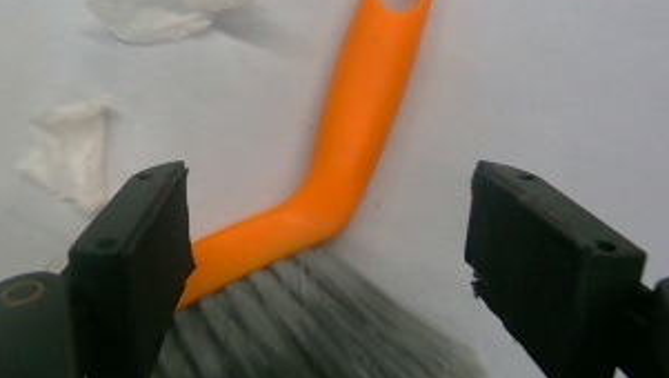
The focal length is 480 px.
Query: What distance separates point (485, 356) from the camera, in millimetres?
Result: 158
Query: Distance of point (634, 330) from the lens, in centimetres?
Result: 7.2
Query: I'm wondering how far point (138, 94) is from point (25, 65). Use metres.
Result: 0.045
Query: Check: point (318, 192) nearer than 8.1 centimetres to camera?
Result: no
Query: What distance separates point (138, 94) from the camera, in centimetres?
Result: 16.5
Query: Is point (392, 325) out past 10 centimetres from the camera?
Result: yes
